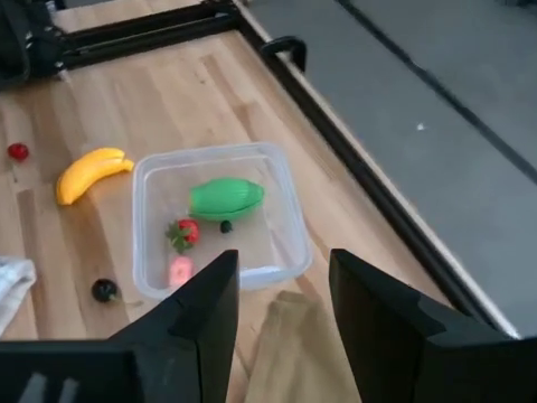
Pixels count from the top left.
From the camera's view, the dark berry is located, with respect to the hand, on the left.
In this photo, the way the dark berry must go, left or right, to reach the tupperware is right.
